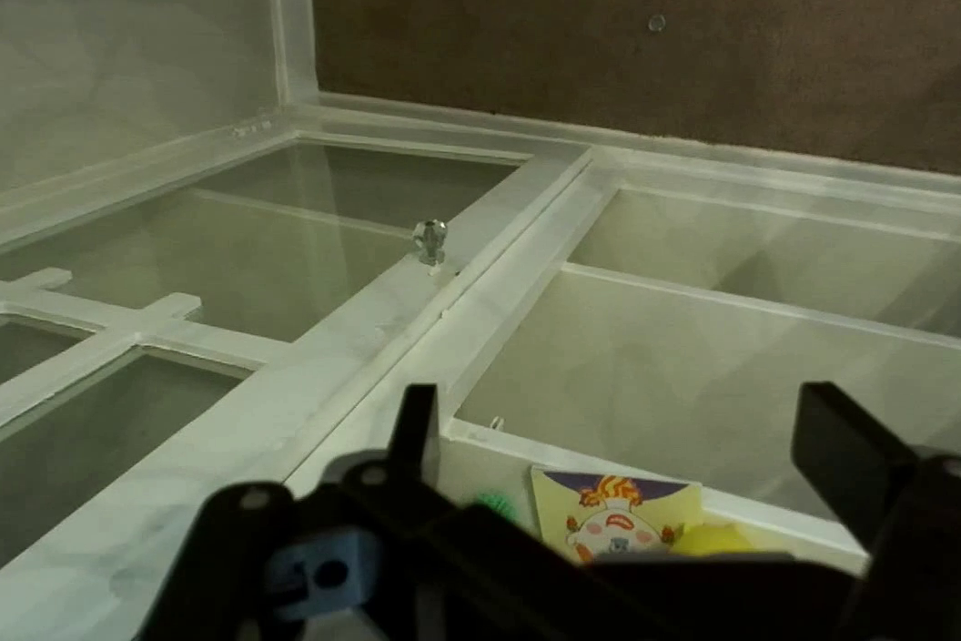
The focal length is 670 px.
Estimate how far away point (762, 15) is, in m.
0.838
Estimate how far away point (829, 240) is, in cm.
83.2
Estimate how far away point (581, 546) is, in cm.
43.1
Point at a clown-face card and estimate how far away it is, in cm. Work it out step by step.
Position in the image: (606, 514)
Edge pixels: (537, 512), (688, 528)
Size in the image = sqrt((688 - 537)^2 + (528 - 512)^2) = 152 px
Actual size: about 9.3 cm
Distance = focal length * actual size / size in the image = 670 * 9.3 / 152 = 41.0 cm
